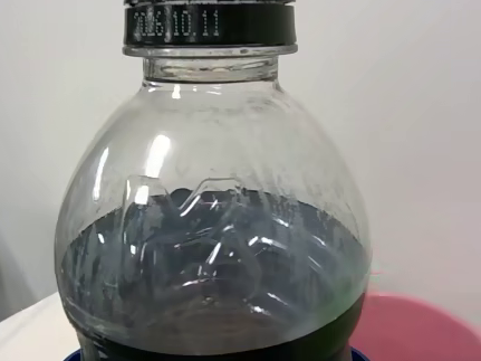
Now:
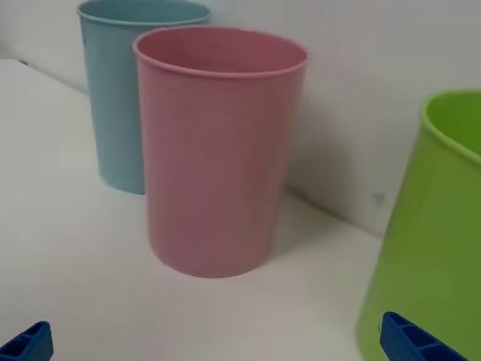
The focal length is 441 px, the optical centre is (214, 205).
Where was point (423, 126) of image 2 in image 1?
out of view
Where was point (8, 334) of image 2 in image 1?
out of view
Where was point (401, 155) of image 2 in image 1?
out of view
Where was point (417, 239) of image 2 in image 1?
out of view
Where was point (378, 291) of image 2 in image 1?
out of view
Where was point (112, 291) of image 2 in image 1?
out of view
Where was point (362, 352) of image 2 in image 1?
out of view
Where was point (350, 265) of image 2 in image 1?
out of view
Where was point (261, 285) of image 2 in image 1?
out of view
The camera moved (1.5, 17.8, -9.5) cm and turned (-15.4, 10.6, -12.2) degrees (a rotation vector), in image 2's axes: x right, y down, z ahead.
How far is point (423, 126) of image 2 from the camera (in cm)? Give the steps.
Same point in image 1: out of view, so can't triangulate
Estimated depth ≈ 28.7 cm
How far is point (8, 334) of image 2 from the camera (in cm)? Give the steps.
Same point in image 1: out of view, so can't triangulate
Estimated depth ≈ 39.4 cm
